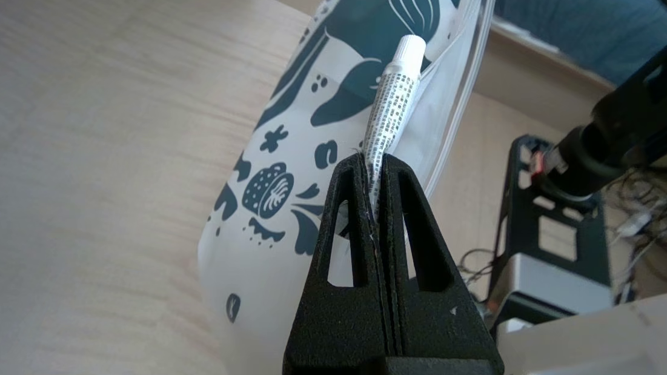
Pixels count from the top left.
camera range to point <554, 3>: 47.7 inches
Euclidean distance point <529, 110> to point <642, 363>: 60.2 inches
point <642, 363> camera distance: 11.3 inches
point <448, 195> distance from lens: 52.2 inches
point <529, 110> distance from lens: 63.9 inches
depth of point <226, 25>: 13.1 inches
